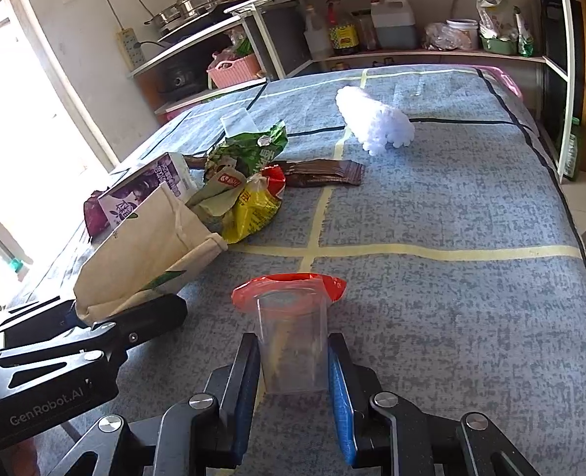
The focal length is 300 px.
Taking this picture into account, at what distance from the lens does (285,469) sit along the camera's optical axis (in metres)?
0.089

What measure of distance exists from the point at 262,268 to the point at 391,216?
0.262 feet

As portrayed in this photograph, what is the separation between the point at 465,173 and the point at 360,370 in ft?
0.492

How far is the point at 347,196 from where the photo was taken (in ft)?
0.632

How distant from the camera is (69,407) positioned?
7.2cm

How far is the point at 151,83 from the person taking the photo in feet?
4.153

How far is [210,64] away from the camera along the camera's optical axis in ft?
3.569

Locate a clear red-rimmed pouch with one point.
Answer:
(288, 325)

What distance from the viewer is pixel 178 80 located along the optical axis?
4.080 ft

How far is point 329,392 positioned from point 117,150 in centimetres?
148.3

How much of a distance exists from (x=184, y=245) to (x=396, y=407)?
0.434 feet

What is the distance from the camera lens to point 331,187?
206mm

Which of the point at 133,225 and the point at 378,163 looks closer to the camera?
the point at 133,225

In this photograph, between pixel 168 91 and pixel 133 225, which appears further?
pixel 168 91

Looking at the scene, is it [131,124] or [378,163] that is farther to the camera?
[131,124]

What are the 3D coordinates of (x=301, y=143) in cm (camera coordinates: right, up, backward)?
(0.8, 8.8, -27.5)

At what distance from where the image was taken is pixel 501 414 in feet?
0.253

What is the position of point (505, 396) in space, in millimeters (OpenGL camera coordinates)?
(80, -57, -81)
